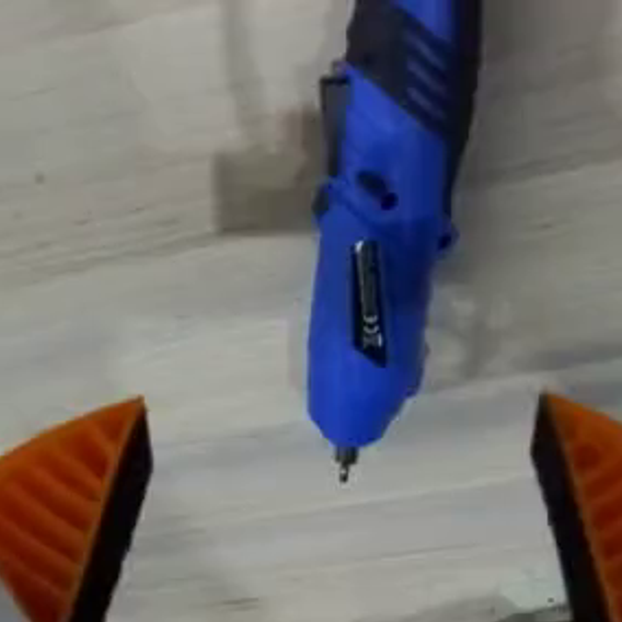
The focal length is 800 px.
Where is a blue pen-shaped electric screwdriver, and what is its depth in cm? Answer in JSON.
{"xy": [401, 86], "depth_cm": 27.1}
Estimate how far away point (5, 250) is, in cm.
34.9
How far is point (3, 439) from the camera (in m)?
0.397
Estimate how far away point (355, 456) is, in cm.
35.4
